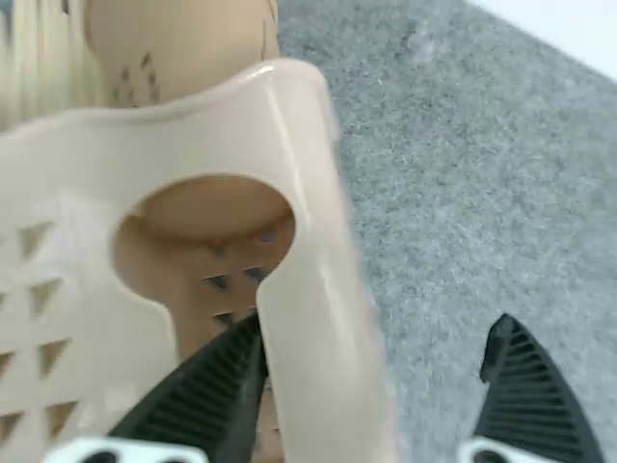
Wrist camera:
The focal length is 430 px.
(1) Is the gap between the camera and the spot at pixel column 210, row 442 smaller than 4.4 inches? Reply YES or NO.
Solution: YES
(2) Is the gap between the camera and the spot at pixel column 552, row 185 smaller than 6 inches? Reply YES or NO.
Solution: NO
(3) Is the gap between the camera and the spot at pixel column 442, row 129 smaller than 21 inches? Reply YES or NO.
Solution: YES
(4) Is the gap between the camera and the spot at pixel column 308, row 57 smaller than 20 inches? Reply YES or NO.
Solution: YES
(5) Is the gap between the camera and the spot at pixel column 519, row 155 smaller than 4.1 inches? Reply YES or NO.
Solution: NO
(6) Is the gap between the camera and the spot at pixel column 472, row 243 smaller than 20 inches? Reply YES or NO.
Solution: YES
